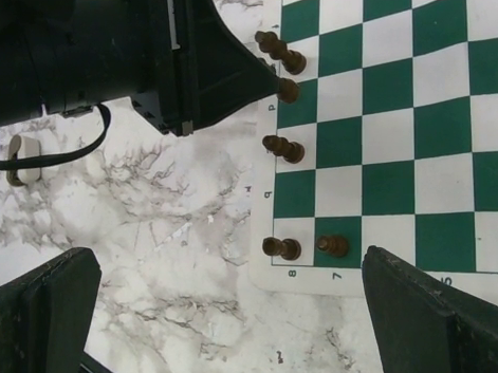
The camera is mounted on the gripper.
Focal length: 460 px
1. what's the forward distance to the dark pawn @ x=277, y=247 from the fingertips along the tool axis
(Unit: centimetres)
roughly 10.4 cm
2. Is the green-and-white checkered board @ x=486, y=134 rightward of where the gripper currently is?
yep
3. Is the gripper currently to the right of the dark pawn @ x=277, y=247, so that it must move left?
nope
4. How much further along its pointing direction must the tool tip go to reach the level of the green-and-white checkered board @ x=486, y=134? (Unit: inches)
roughly 5.2 in
